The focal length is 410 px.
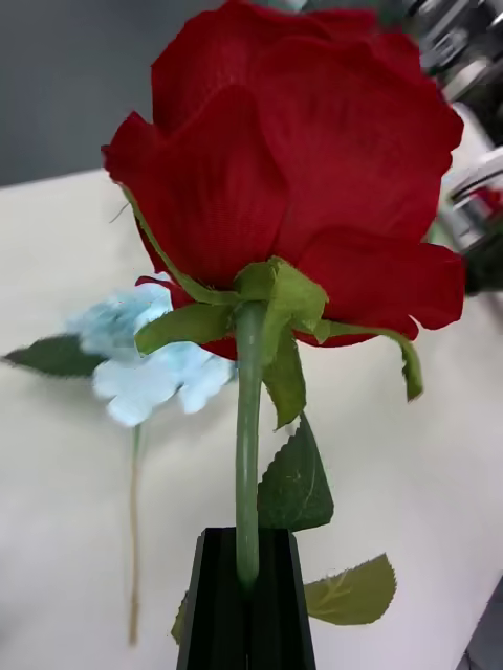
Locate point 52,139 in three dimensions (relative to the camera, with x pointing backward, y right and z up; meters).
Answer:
(-1.370, -0.660, 0.660)

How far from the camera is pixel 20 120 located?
133.8 centimetres

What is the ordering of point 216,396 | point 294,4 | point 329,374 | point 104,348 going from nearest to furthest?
point 104,348 < point 216,396 < point 329,374 < point 294,4

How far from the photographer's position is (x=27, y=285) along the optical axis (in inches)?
15.78

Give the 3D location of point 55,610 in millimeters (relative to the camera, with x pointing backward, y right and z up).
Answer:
(-326, -156, -222)

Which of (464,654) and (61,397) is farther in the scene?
(464,654)

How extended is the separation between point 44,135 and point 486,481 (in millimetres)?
1561

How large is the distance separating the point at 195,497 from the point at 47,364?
0.633 feet

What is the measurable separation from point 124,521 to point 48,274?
0.251 meters

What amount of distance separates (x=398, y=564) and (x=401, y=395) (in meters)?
0.221

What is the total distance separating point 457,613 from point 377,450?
223mm

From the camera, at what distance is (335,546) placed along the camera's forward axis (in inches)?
18.19

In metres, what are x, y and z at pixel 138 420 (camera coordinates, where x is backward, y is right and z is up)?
(-0.327, -0.088, -0.068)

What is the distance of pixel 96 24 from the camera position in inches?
64.00

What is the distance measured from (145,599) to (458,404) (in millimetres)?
529

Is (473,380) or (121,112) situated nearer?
(473,380)

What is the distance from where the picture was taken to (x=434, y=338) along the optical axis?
676 millimetres

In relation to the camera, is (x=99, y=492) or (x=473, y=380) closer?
(x=99, y=492)

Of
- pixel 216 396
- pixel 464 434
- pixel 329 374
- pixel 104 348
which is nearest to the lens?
pixel 104 348

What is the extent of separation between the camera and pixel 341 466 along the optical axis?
503 millimetres

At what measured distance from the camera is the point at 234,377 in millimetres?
471

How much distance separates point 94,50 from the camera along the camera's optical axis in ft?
5.182

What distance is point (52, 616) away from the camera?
1.063 feet
